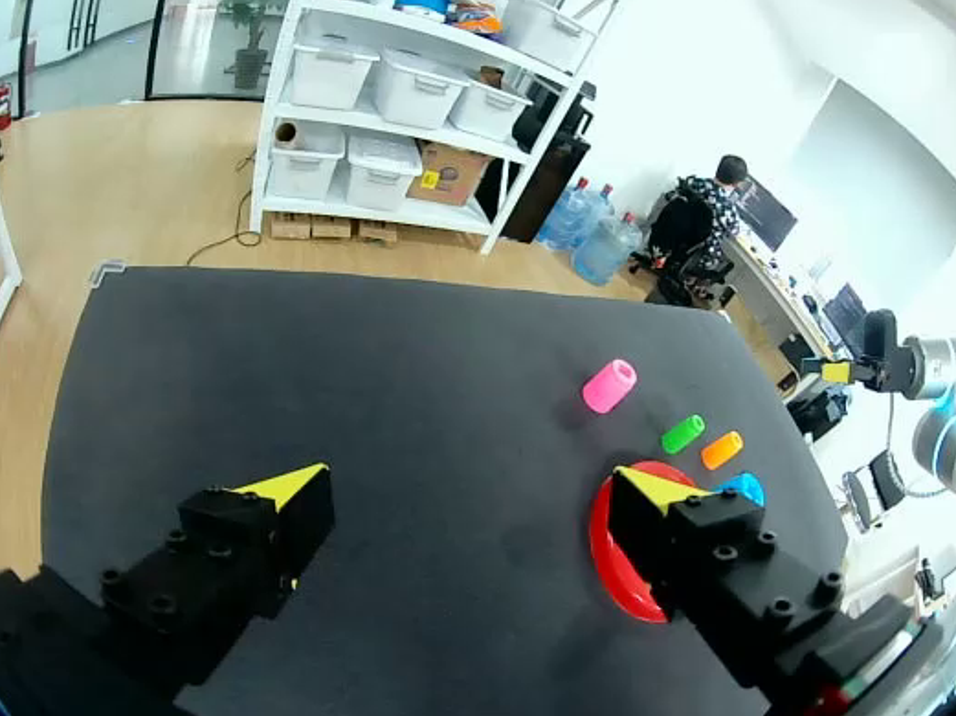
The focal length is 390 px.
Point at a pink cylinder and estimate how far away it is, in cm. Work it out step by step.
Pixel: (606, 384)
Edges: (587, 408), (630, 365)
Span in pixels = √((630 - 587)² + (408 - 365)²) = 61 px
Physical span ≈ 6.7 cm
Depth = focal length · physical span / span in pixels = 390 · 6.7 / 61 = 42.8 cm
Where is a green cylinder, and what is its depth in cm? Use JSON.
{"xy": [683, 430], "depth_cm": 40.0}
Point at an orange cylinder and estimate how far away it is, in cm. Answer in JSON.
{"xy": [722, 450], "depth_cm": 41.0}
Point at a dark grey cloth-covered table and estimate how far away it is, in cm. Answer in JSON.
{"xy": [342, 395], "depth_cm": 29.5}
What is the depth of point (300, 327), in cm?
31.8
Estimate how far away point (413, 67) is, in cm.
110.4
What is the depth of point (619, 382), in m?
0.389
